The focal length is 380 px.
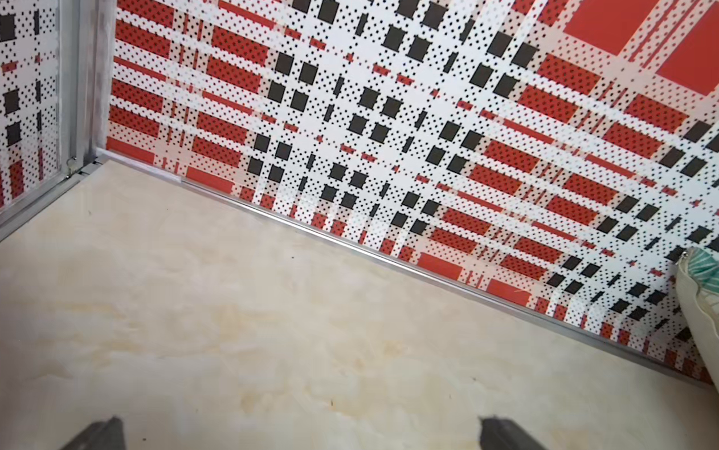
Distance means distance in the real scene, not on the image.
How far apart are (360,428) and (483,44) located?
394 millimetres

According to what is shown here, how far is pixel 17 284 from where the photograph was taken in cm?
27.0

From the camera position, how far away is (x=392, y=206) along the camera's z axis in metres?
0.566

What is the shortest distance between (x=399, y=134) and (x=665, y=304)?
0.481 m

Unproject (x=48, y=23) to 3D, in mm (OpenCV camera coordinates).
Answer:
(-330, -200, 357)

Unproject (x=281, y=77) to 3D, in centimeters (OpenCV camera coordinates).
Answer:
(-9.7, -16.9, 46.1)

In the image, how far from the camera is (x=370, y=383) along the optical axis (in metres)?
0.362

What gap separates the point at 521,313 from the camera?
23.56 inches

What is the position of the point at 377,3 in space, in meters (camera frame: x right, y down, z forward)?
(0.016, -0.226, 0.426)

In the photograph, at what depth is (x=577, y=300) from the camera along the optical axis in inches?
25.77

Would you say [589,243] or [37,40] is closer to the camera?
[37,40]

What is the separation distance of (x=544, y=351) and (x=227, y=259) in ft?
1.342

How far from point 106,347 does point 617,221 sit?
62.8cm

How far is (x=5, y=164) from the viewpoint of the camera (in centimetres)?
35.8

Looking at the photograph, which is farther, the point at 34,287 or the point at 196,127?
the point at 196,127

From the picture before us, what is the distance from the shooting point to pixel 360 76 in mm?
467

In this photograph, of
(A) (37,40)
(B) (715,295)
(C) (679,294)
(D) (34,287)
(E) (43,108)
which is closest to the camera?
(D) (34,287)

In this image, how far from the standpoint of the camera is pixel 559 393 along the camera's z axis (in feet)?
1.558

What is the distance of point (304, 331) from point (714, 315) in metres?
0.517

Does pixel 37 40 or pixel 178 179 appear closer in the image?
pixel 37 40

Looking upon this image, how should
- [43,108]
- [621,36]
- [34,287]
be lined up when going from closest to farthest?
[34,287]
[43,108]
[621,36]

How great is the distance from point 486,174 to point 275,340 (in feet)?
1.148

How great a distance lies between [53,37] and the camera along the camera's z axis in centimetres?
37.0
